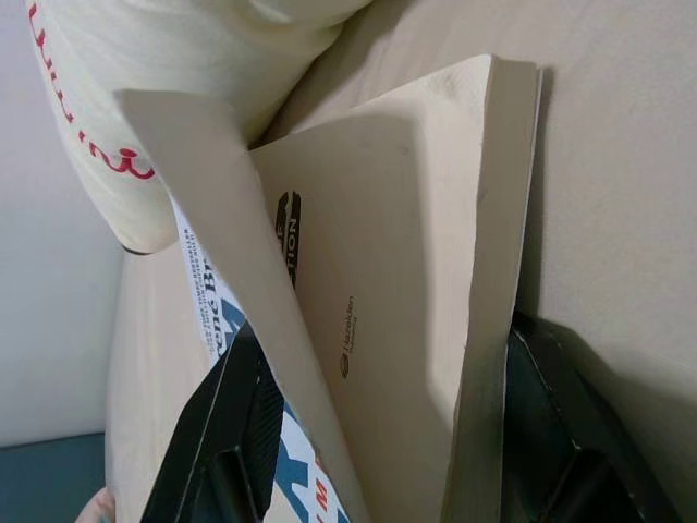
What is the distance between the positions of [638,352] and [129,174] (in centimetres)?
24.5

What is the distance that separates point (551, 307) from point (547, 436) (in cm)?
2.7

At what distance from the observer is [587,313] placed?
0.08 m

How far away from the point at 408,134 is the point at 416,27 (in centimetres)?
5.0

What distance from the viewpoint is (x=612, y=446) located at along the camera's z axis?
6.4 centimetres

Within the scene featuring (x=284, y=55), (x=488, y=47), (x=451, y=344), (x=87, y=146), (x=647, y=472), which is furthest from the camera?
(x=87, y=146)

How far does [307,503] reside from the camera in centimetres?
11.9

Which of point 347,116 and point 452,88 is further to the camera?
point 347,116

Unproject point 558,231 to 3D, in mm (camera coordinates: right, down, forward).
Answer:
(42, -5, 90)

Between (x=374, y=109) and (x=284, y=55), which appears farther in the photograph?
(x=284, y=55)

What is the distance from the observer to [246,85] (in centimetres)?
16.4

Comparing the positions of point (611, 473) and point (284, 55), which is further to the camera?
point (284, 55)

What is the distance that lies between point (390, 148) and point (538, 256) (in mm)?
40

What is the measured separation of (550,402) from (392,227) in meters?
0.05

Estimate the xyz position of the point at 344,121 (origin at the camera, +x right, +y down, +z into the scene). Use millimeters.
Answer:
(-1, -36, 117)

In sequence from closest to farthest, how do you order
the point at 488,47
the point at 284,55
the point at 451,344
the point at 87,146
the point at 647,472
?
the point at 647,472
the point at 451,344
the point at 488,47
the point at 284,55
the point at 87,146

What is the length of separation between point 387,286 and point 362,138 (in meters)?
0.04

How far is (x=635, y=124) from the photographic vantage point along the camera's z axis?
0.08 m

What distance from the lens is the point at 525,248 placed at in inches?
3.72

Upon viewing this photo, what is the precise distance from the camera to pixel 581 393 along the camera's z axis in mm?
72

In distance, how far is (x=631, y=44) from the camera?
7.9 centimetres

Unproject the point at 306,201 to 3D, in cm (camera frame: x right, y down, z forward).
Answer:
(-1.2, -1.6, 12.6)

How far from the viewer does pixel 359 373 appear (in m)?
0.10
